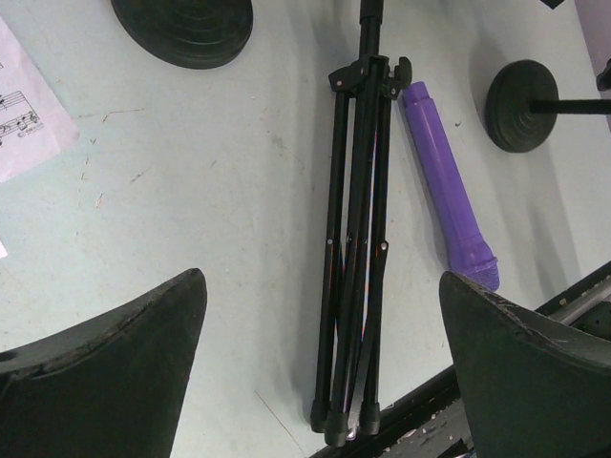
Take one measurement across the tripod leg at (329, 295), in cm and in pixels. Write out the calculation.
True size ≈ 29.4 cm
Edges: (319, 432), (346, 94)
Apparent size = sqrt((346 - 319)^2 + (432 - 94)^2) = 339 px
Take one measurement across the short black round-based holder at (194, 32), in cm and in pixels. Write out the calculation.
True size ≈ 9.5 cm
Edges: (130, 34), (250, 34)
Apparent size = 250 - 130 = 120 px
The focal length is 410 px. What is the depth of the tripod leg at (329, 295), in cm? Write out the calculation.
Depth = focal length * true size / apparent size = 410 * 29.4 / 339 = 35.6 cm
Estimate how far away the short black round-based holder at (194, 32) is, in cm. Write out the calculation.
Depth = focal length * true size / apparent size = 410 * 9.5 / 120 = 32.5 cm
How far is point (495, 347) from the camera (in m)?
0.100
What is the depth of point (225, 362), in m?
0.319
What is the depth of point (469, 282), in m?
0.123
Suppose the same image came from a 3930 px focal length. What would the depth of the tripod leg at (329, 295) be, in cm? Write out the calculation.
Depth = focal length * true size / apparent size = 3930 * 29.4 / 339 = 340.8 cm
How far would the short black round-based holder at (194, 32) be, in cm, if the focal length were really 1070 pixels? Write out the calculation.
Depth = focal length * true size / apparent size = 1070 * 9.5 / 120 = 84.7 cm
